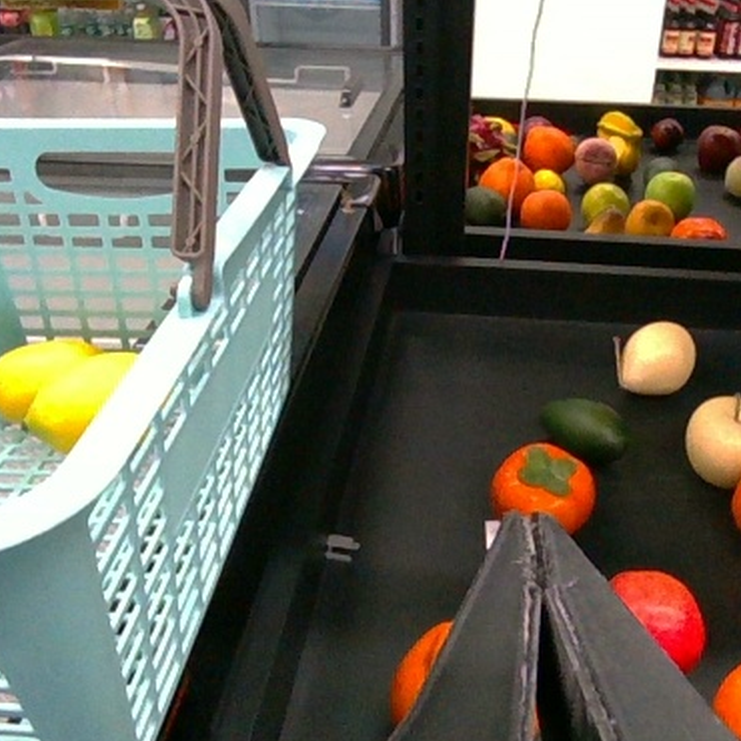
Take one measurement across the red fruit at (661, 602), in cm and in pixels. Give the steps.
Actual size ≈ 6.8 cm
Endpoints: (636, 571), (702, 652)
Size in pixels = √((702 − 636)² + (652 − 571)²) = 104 px
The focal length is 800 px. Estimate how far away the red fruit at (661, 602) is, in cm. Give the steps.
Depth = focal length × actual size ÷ size in pixels = 800 × 6.8 ÷ 104 = 52.3 cm
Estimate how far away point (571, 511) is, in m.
0.640
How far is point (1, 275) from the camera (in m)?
0.536
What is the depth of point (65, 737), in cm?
26.3
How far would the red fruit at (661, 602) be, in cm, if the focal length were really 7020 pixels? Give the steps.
Depth = focal length × actual size ÷ size in pixels = 7020 × 6.8 ÷ 104 = 459.0 cm
